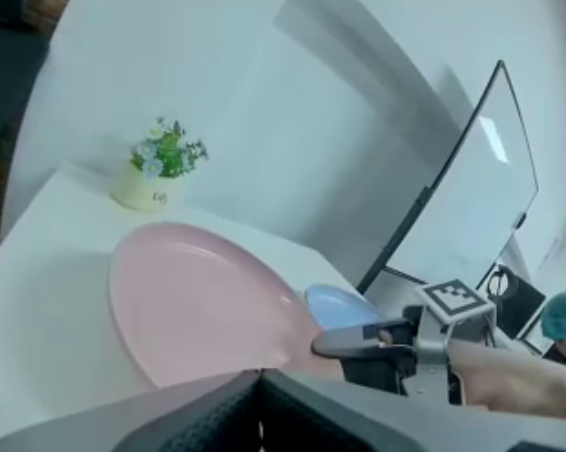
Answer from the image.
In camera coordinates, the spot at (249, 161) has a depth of 90.1 centimetres.
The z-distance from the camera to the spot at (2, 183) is 45.0 centimetres.
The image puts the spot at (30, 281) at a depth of 20.9 centimetres.
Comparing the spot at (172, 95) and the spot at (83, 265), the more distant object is the spot at (172, 95).
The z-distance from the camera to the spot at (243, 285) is 34.2 centimetres.
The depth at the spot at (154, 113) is 55.1 centimetres.
